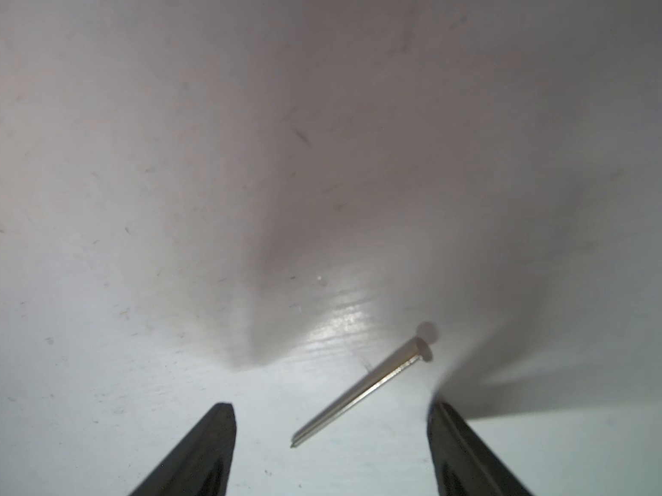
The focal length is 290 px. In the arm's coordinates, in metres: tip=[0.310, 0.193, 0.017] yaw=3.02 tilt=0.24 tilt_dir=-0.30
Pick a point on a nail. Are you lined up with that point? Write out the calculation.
Nail: at (413, 351)
Going straight down, the gripper lands at: (337, 394)
Offset right in the picture ~ 0.023 m
Offset up in the picture ~ 0.023 m
Picture right, in the arm's axes = (cos(yaw), sin(yaw)) = (cos(3.02), sin(3.02)) = (-0.993, 0.121)
Picture up, in the arm's axes = (-sin(yaw), cos(yaw)) = (-0.121, -0.993)
Move = offset right * picture right + offset up * picture up = 0.023 * (-0.993, 0.121) + 0.023 * (-0.121, -0.993) = (-0.026, -0.020) m
New position = tip + move = (0.310, 0.193) + (-0.026, -0.020) = (0.284, 0.173) m
Distance to move = sqrt((-0.026)**2 + (-0.020)**2) = 0.033 m
Lined up (within 0.02 m)? 0.033 >= 0.02, so no
